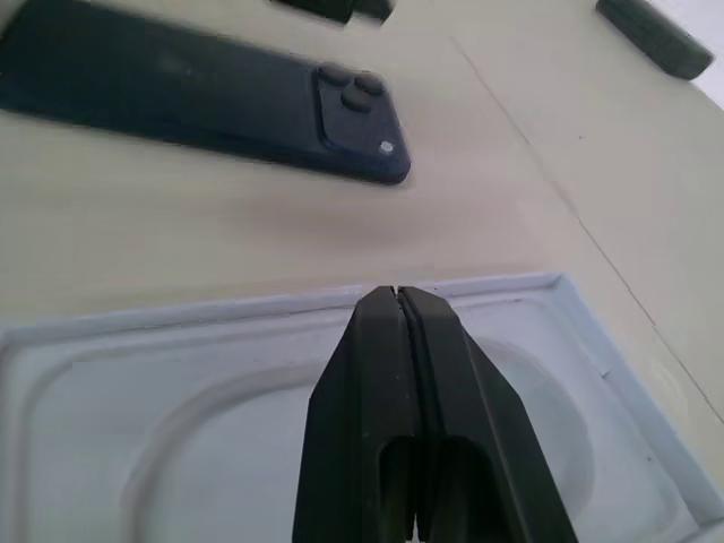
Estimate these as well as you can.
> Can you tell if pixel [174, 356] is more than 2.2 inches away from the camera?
Yes
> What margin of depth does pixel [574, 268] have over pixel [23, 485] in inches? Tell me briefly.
Pixel [574, 268] sits 5.3 inches further back.
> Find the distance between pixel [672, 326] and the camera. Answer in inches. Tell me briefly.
Looks like 9.7 inches.
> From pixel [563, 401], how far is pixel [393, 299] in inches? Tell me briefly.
My estimate is 5.0 inches.
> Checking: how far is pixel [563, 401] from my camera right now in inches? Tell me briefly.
That's 7.0 inches.
